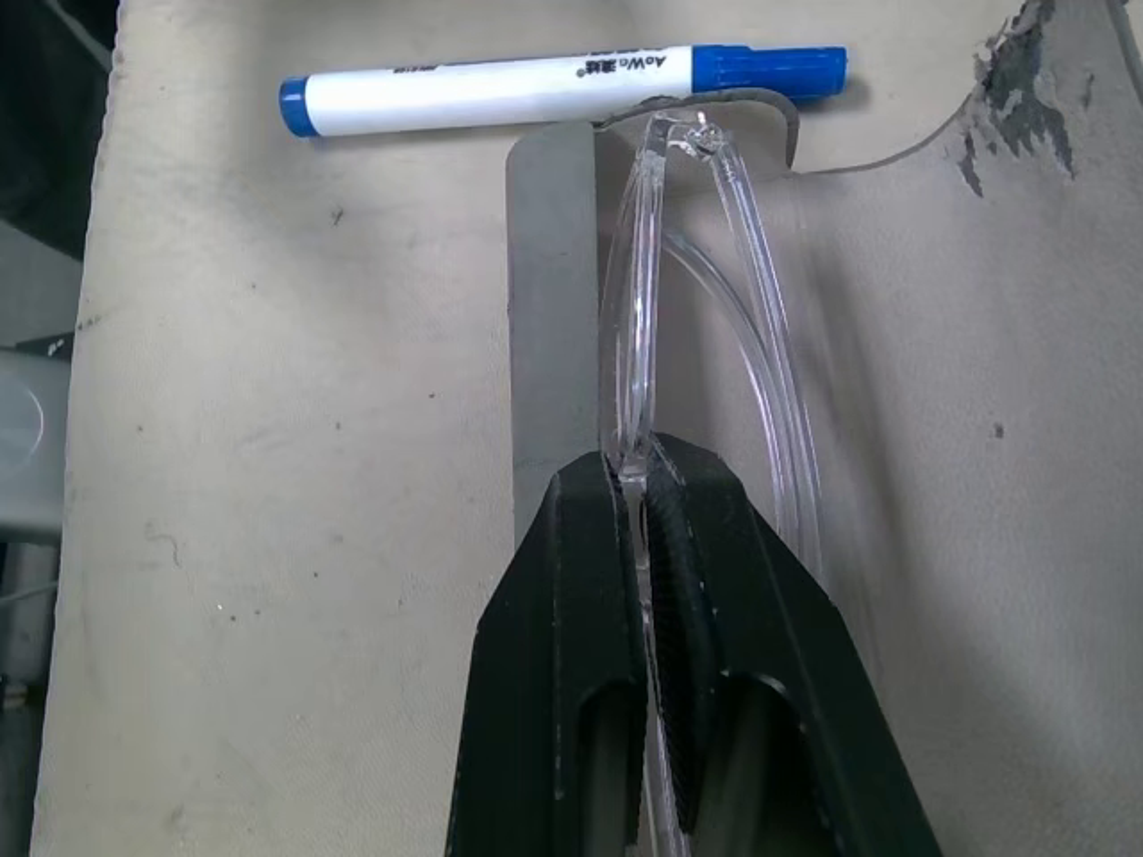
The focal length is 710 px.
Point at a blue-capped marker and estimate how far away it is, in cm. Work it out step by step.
Pixel: (597, 84)
Edge pixels: (281, 108), (846, 68)
Size in the image = sqrt((846 - 281)^2 + (108 - 68)^2) = 566 px
True size ≈ 12.5 cm
Distance = focal length * true size / size in the image = 710 * 12.5 / 566 = 15.7 cm
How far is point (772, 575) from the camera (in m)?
0.07
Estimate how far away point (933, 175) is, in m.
0.14
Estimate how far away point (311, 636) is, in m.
0.14
